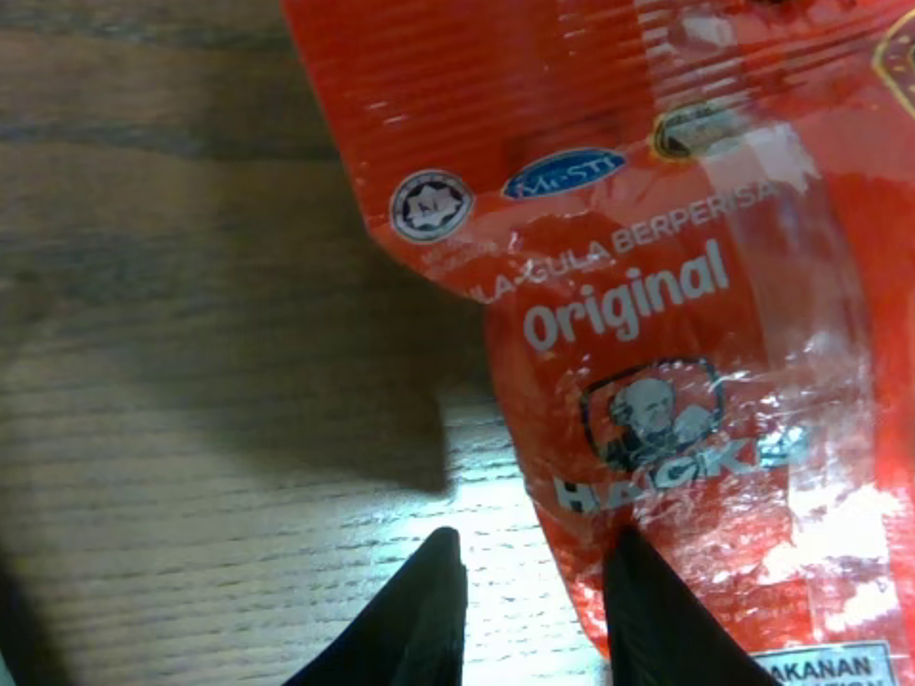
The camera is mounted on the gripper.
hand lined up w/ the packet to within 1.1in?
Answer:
No.
